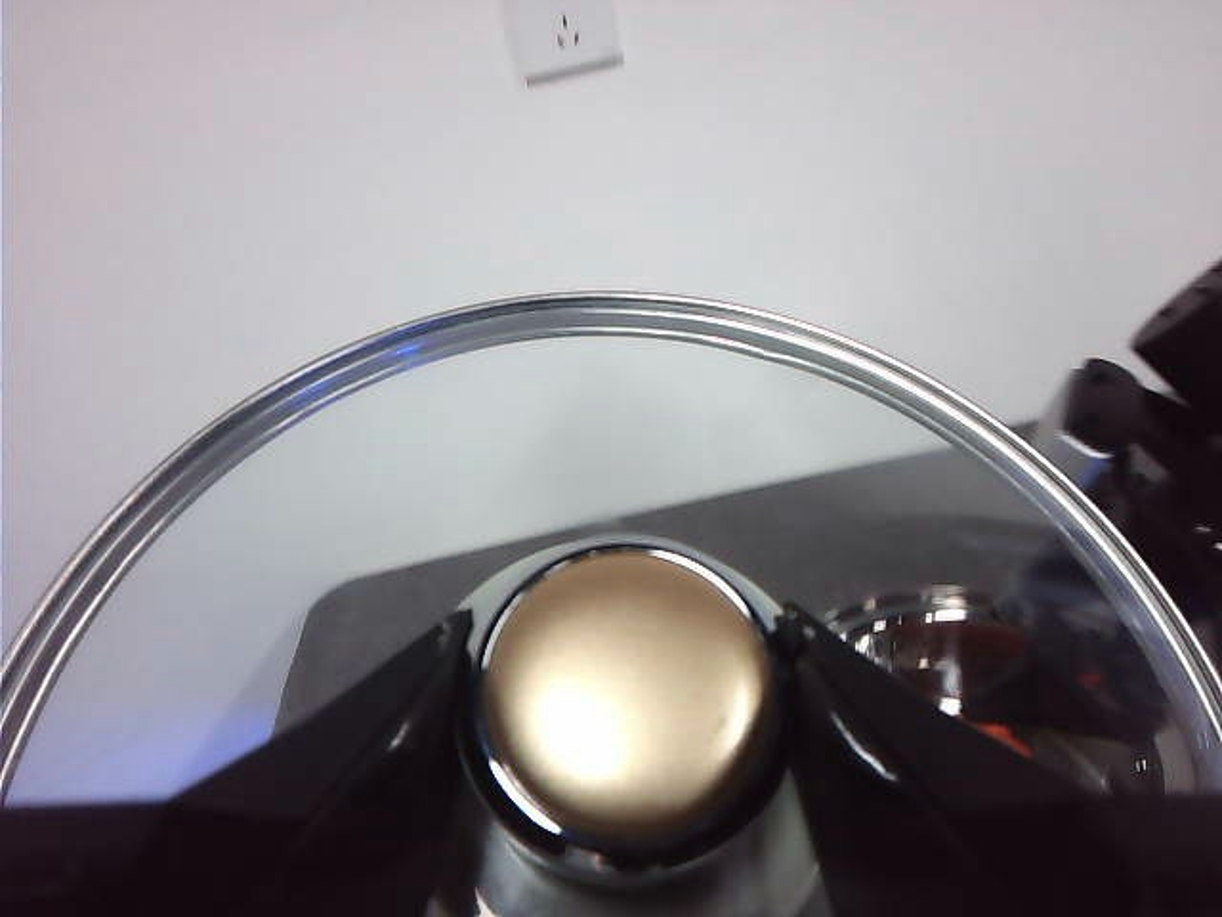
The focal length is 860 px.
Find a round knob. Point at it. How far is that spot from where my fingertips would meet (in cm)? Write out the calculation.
Where the fingertips would meet: pixel (624, 634), depth ≈ 13.3 cm
Round knob: pixel (625, 696), depth ≈ 10.8 cm
Ahead = object depth - fingertip depth = 10.8 - 13.3 = -2.5 cm
Right of the fingertips ≈ 0.0 cm
Down from the fingertips ≈ 0.3 cm
Distance = √(ahead² + right² + down²) = √((-2.5)² + 0.0² + 0.3²) = 2.5 cm
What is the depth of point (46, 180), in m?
0.71
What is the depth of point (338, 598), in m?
0.95
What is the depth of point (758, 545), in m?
0.78
